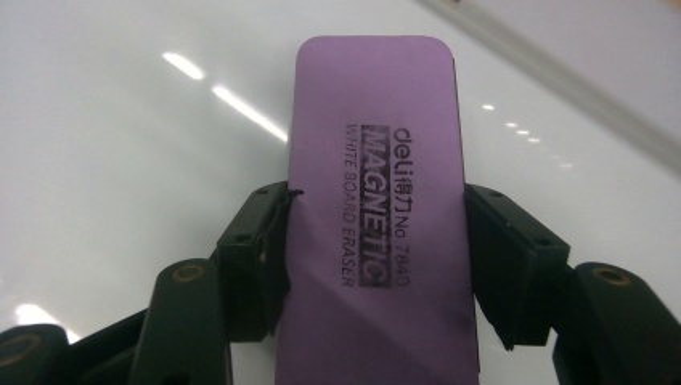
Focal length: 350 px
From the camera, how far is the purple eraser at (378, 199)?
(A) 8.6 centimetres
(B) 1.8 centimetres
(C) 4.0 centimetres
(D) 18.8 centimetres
A
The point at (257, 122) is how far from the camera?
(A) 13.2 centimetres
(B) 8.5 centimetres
A
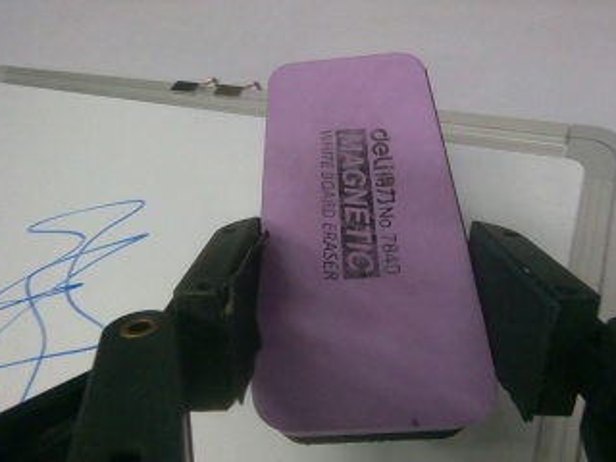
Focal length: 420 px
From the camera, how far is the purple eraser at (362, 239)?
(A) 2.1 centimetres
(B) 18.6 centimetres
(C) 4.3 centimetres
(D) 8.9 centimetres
D
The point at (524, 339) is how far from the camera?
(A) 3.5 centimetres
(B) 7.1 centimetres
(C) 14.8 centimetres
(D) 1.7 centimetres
B
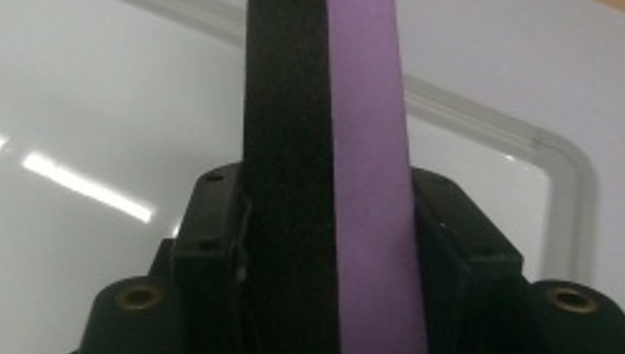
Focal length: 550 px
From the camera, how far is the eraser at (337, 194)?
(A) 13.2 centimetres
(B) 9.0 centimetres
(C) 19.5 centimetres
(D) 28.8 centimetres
B
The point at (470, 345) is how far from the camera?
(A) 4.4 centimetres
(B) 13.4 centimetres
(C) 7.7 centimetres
C
